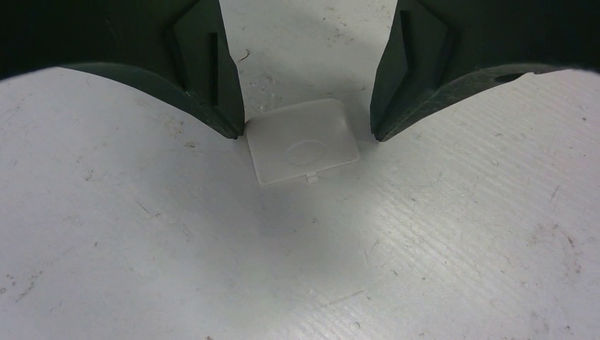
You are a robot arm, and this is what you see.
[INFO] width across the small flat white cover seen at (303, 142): 0.051 metres
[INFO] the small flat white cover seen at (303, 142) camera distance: 0.149 metres
